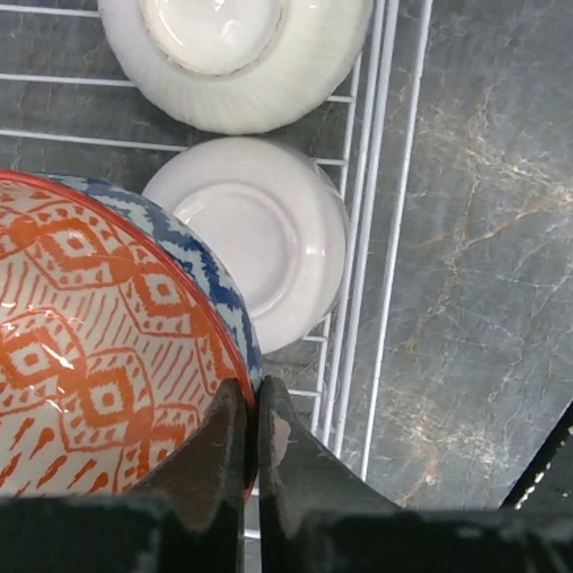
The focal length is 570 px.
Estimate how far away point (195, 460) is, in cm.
9.0
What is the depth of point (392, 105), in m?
0.292
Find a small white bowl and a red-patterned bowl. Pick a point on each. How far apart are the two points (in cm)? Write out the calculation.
Small white bowl: pixel (242, 187), depth ≈ 23.6 cm
Red-patterned bowl: pixel (57, 348), depth ≈ 19.3 cm
Gap across the image ≈ 8.9 cm
Depth gap = 23.6 - 19.3 = 4.3 cm
Total distance = √(gap across the image² + depth gap²) = √(8.9² + 4.3²) = 9.9 cm
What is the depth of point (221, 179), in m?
0.239
